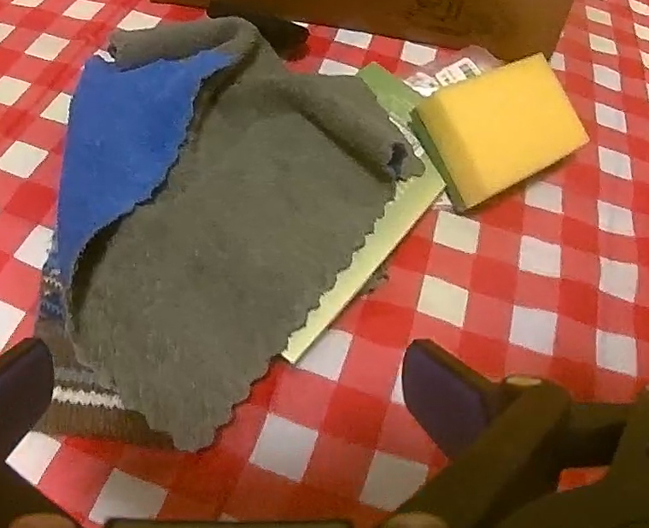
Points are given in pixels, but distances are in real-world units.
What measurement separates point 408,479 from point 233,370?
0.097 meters

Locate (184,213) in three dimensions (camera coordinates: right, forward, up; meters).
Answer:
(-0.069, 0.309, 0.025)

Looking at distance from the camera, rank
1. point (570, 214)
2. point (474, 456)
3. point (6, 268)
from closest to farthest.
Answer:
point (474, 456)
point (6, 268)
point (570, 214)

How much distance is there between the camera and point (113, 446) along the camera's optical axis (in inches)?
10.77

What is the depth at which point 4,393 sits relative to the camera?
110mm

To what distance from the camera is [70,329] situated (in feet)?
0.896

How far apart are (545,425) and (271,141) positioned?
0.285 m

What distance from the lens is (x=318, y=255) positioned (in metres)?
0.316

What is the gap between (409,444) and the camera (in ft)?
0.977

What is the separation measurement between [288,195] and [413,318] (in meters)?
0.094

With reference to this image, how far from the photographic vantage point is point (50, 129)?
38.7 cm

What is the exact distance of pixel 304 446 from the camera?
29.0 centimetres

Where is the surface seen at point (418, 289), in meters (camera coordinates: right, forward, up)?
(0.052, 0.352, -0.014)

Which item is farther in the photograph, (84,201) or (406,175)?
(406,175)

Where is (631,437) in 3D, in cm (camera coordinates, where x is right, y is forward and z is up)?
(4.4, 8.1, -2.5)

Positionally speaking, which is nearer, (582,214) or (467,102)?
(467,102)

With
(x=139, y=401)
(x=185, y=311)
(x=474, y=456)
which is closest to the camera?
(x=474, y=456)

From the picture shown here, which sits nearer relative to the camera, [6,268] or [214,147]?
[6,268]

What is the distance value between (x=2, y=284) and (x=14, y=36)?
0.237 meters

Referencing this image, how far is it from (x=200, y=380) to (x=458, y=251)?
173 millimetres

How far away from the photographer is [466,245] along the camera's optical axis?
14.82 inches

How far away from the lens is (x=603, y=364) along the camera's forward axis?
337mm

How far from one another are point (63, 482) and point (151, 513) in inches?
1.66
